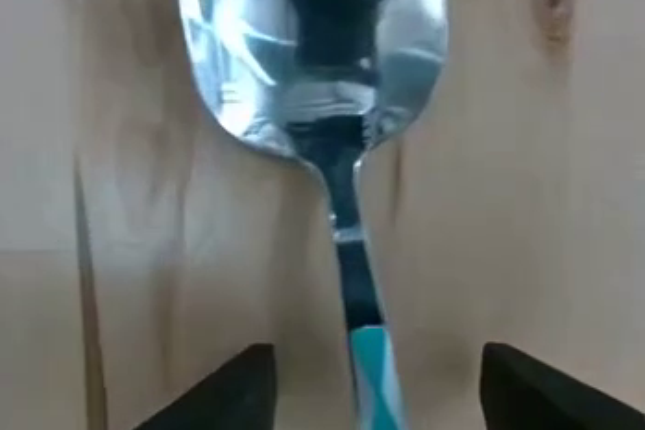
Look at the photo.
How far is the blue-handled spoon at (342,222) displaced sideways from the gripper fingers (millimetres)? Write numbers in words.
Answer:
Nine millimetres to the left.
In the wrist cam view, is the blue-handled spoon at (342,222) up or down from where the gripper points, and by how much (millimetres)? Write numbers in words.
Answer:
Twenty-eight millimetres up.
